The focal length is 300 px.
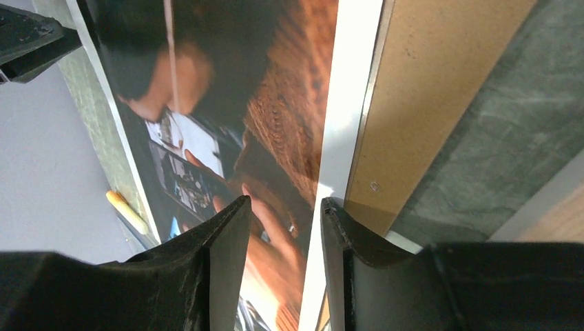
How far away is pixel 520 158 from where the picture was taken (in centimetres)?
9.0

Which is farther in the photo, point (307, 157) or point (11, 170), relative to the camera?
point (11, 170)

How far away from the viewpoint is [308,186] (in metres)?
0.156

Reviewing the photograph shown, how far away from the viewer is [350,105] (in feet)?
0.385

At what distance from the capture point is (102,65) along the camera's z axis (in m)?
0.286

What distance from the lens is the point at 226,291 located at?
0.097 m

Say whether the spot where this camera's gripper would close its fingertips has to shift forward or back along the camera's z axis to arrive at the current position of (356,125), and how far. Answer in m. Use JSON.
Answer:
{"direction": "back", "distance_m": 0.029}

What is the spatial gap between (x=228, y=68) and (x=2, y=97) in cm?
46.4

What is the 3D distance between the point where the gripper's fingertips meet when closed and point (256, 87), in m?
0.059

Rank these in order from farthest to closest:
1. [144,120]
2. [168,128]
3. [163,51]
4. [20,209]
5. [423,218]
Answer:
[20,209]
[144,120]
[168,128]
[163,51]
[423,218]

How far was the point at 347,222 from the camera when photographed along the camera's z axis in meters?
0.104

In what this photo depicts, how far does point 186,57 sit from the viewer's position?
18.1 centimetres

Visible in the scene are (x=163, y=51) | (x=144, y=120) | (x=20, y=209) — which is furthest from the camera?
(x=20, y=209)

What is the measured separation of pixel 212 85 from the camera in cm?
17.5

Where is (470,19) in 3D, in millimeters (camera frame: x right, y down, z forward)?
(48, -40, 81)

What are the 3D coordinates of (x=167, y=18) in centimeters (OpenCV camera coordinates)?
(-7.8, -8.7, 17.8)

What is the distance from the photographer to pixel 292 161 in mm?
156

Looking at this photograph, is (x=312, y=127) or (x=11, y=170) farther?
(x=11, y=170)

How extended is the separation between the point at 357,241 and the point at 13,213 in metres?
0.649

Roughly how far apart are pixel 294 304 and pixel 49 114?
491 millimetres

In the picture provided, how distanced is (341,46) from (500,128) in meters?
0.059

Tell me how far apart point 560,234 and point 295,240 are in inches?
5.12

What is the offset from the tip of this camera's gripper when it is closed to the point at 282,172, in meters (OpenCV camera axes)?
(-0.003, -0.014, 0.017)

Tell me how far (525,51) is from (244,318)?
0.351 meters

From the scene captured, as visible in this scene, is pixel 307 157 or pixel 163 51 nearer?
pixel 307 157

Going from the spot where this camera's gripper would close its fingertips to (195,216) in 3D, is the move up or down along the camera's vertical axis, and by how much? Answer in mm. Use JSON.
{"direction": "down", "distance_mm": 34}

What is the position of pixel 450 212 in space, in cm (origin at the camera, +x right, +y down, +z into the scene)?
(5.9, 1.9, 11.4)
